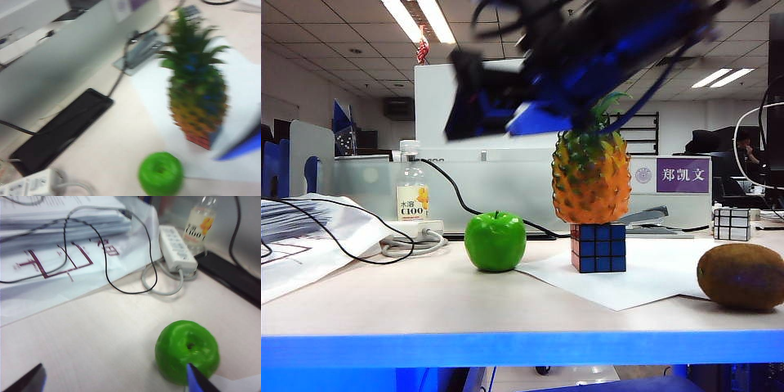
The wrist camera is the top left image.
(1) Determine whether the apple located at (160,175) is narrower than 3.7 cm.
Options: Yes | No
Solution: No
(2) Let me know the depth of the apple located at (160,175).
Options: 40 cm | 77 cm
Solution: 40 cm
